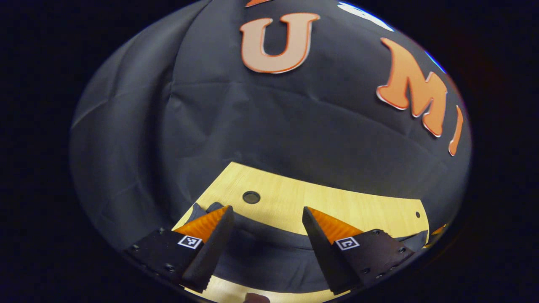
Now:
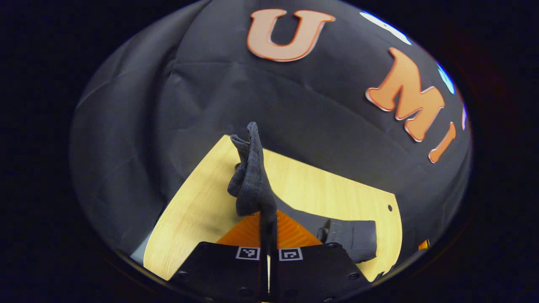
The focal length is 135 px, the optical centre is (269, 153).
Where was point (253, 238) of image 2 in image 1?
on the gripper
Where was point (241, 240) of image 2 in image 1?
on the gripper
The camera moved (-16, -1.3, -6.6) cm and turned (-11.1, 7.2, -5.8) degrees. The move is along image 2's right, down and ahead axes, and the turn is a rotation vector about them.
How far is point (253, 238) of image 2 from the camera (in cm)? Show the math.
Same point in image 1: it moves with the camera, so can't triangulate
Depth by eye ≈ 8.5 cm
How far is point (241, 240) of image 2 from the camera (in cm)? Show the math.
Same point in image 1: it moves with the camera, so can't triangulate
Depth by eye ≈ 8.3 cm
